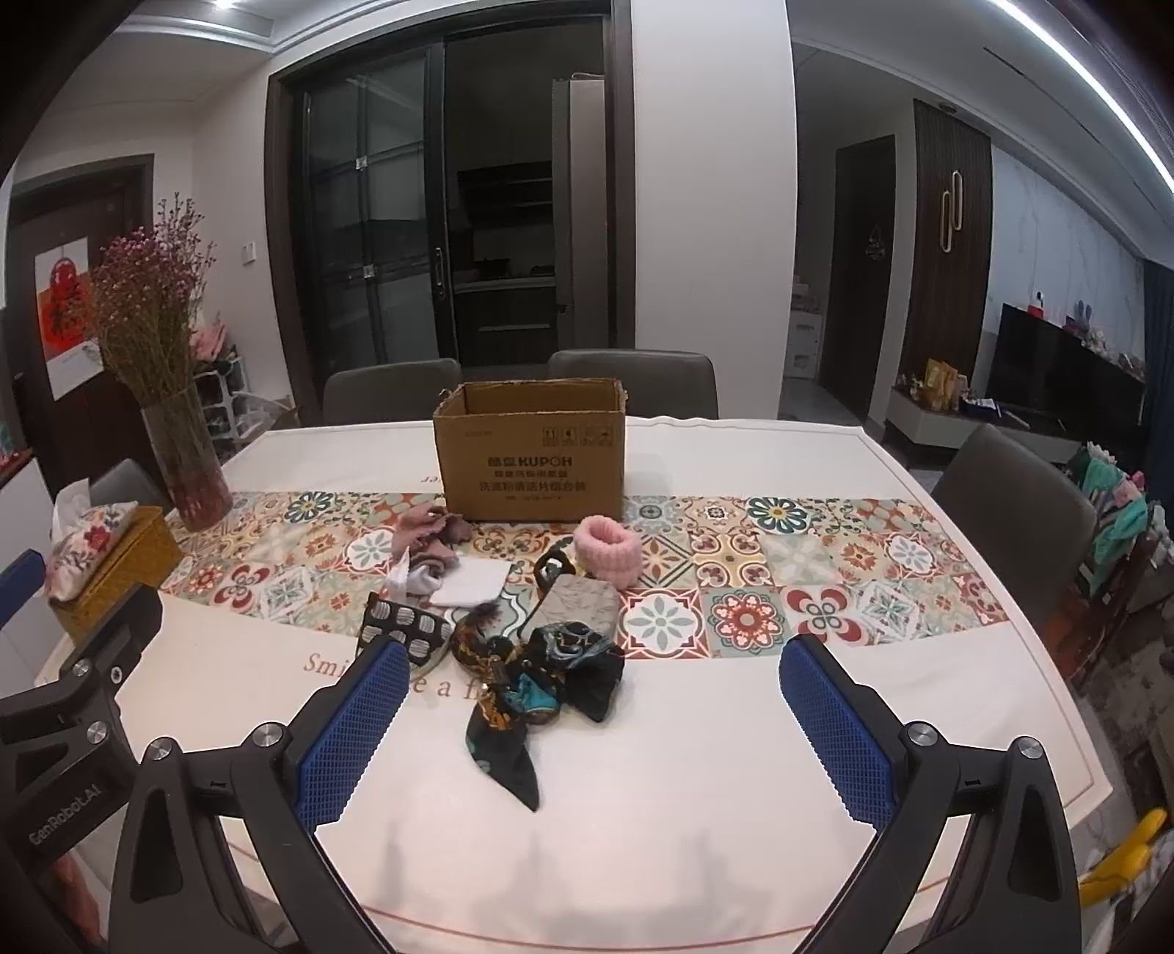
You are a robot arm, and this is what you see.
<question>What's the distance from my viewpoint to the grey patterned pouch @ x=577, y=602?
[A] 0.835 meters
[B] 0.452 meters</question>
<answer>[B]</answer>
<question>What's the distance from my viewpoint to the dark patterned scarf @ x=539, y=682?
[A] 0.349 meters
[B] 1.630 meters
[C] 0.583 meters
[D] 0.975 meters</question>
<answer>[A]</answer>
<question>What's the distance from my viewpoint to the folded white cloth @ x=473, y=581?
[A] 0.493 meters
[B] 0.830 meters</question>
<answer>[A]</answer>
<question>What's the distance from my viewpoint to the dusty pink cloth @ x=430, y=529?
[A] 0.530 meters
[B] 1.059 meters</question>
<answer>[A]</answer>
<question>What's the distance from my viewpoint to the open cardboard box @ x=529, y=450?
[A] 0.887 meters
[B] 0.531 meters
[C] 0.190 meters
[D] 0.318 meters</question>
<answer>[B]</answer>
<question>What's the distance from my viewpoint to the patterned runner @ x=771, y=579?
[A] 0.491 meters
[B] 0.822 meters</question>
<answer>[A]</answer>
